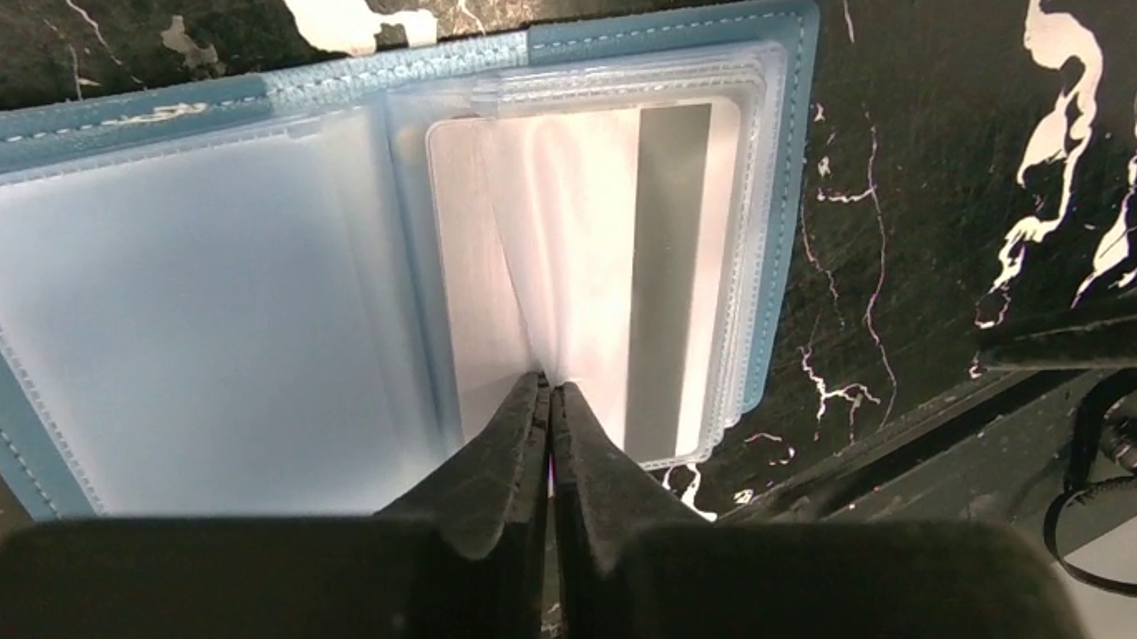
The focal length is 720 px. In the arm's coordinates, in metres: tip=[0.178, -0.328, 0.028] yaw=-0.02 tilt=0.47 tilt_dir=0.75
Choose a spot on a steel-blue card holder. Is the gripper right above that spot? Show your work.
Steel-blue card holder: at (168, 302)
Where the gripper would land: (527, 357)
Gap right in the picture: about -0.064 m
Gap up in the picture: about 0.034 m
Picture right, in the arm's axes = (cos(yaw), sin(yaw)) = (cos(-0.02), sin(-0.02)) = (1.000, -0.020)
Picture up, in the arm's axes = (-sin(yaw), cos(yaw)) = (0.020, 1.000)
Move = gap right * picture right + gap up * picture up = -0.064 * (1.000, -0.020) + 0.034 * (0.020, 1.000) = (-0.063, 0.035) m
Goal = tip + move = (0.178, -0.328) + (-0.063, 0.035) = (0.115, -0.293) m
Distance to move = sqrt((-0.063)^2 + 0.035^2) = 0.072 m
Lined up (within 0.02 m)? 0.072 >= 0.02, so no
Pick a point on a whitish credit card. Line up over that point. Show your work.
Whitish credit card: at (601, 238)
Where the gripper would land: (527, 357)
Gap right in the picture: about 0.011 m
Gap up in the picture: about 0.033 m
Picture right, in the arm's axes = (cos(yaw), sin(yaw)) = (cos(-0.02), sin(-0.02)) = (1.000, -0.020)
Picture up, in the arm's axes = (-sin(yaw), cos(yaw)) = (0.020, 1.000)
Move = gap right * picture right + gap up * picture up = 0.011 * (1.000, -0.020) + 0.033 * (0.020, 1.000) = (0.012, 0.033) m
Goal = tip + move = (0.178, -0.328) + (0.012, 0.033) = (0.190, -0.295) m
Distance to move = sqrt(0.012^2 + 0.033^2) = 0.035 m
Lined up before moving (within 0.02 m)? 0.035 >= 0.02, so no
